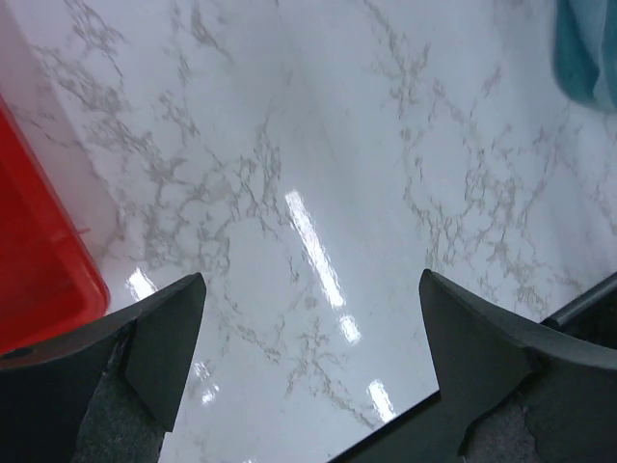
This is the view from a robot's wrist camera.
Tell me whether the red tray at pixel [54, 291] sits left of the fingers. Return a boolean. true
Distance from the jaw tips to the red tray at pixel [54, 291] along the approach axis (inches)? about 2.9 inches
